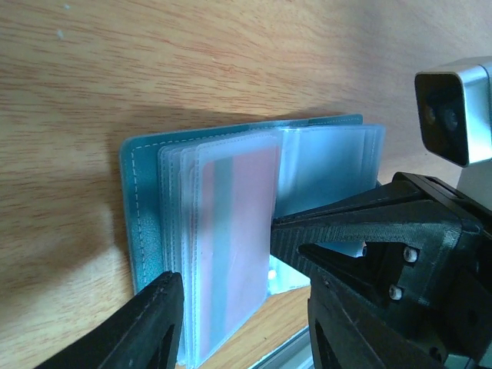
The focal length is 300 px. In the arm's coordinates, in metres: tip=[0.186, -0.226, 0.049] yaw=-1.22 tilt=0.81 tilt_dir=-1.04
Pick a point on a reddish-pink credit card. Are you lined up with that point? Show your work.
Reddish-pink credit card: at (240, 206)
Where the gripper would land if lowered vertically: (200, 259)
Offset right in the image ~ 0.021 m
Offset up in the image ~ 0.015 m
Image right, in the arm's axes = (cos(yaw), sin(yaw)) = (cos(-1.22), sin(-1.22)) = (0.344, -0.939)
Image up, in the arm's axes = (-sin(yaw), cos(yaw)) = (0.939, 0.344)
Move = offset right * image right + offset up * image up = 0.021 * (0.344, -0.939) + 0.015 * (0.939, 0.344) = (0.021, -0.015) m
Target = tip + move = (0.186, -0.226) + (0.021, -0.015) = (0.207, -0.241) m
Distance to move = sqrt(0.021**2 + (-0.015)**2) = 0.026 m
Lined up (within 0.02 m)? 0.026 >= 0.02, so no
